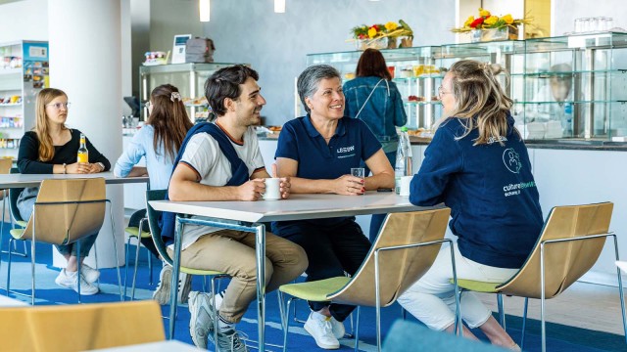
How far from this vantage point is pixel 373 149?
169 inches

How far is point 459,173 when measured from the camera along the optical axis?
349 centimetres

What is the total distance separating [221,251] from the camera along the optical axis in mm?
3627

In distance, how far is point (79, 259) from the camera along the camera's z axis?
5551 mm

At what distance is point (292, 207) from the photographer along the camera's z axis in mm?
3367

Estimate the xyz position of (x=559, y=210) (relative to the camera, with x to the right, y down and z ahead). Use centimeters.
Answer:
(86, 12, 325)

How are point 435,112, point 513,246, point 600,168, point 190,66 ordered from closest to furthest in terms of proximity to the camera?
point 513,246 → point 600,168 → point 435,112 → point 190,66

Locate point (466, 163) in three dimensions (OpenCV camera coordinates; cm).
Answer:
(57, -5, 343)

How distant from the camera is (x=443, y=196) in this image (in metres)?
3.54

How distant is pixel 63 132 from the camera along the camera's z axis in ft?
18.9

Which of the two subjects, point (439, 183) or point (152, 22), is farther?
point (152, 22)

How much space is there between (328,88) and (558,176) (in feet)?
7.32

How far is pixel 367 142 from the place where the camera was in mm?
4297

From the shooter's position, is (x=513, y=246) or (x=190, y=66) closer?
(x=513, y=246)

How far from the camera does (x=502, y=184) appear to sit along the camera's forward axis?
342cm

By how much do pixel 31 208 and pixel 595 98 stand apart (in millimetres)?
3715

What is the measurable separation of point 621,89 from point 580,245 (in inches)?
121

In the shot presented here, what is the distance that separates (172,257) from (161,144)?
1334 mm

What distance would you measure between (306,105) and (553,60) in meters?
2.85

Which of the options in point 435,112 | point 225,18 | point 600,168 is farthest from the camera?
point 225,18

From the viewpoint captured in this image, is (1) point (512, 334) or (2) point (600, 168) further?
(2) point (600, 168)

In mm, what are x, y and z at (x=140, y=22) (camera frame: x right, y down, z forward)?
(-2281, -2023, 12242)

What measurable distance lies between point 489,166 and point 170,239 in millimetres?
1370
